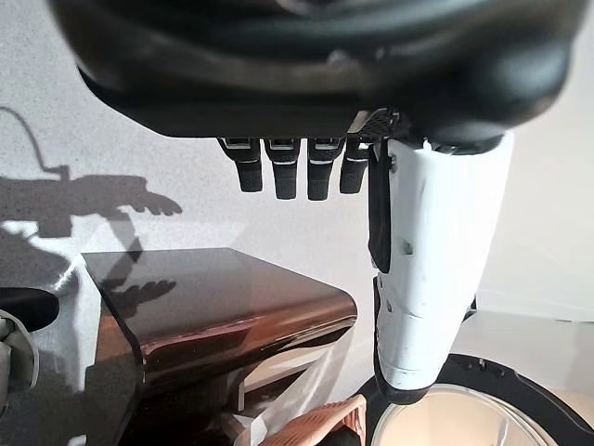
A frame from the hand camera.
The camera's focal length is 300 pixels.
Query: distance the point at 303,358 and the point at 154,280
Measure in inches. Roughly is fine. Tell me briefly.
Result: Looks like 8 in.
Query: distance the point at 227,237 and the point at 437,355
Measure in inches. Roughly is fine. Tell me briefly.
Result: Looks like 22 in.
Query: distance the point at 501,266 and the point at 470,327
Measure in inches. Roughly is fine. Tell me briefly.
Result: Looks like 13 in.
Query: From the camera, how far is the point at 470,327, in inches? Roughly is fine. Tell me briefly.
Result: Close to 52 in.
